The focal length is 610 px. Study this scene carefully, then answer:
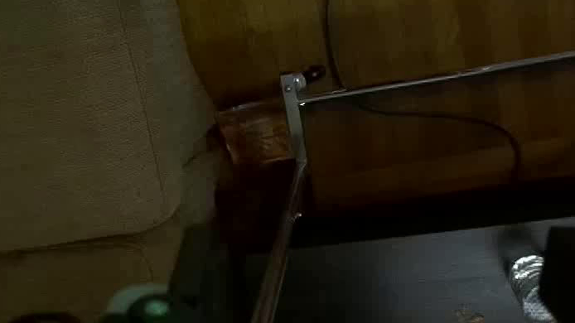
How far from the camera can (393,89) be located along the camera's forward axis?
4.310ft

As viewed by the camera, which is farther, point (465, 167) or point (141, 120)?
point (465, 167)

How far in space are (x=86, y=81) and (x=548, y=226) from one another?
2.209 ft

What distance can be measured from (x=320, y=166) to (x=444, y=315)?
537 millimetres

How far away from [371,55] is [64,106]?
2.224ft

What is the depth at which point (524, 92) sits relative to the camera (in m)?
1.292

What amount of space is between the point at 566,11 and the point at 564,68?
0.116 meters

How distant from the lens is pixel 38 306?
95.6cm

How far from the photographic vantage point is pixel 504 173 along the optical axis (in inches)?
53.61

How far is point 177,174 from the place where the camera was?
972 millimetres

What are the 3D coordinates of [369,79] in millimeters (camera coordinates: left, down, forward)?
(-172, -172, 1305)

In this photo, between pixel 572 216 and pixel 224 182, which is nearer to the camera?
pixel 572 216

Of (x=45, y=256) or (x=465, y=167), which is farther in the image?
(x=465, y=167)

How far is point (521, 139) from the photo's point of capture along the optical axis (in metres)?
1.330

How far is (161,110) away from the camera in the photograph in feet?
3.034

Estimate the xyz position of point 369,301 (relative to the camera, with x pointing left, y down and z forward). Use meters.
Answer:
(-0.126, 0.218, 0.939)

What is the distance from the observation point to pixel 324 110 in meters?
1.343

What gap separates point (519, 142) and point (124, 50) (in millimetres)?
887

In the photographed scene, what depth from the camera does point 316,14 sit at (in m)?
1.264

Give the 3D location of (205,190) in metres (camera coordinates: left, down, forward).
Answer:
(0.159, 0.056, 1.171)

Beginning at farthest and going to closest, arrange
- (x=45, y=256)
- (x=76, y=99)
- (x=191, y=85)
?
(x=191, y=85) → (x=45, y=256) → (x=76, y=99)

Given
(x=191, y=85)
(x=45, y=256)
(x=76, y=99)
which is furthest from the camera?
(x=191, y=85)

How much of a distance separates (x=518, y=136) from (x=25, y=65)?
995 millimetres
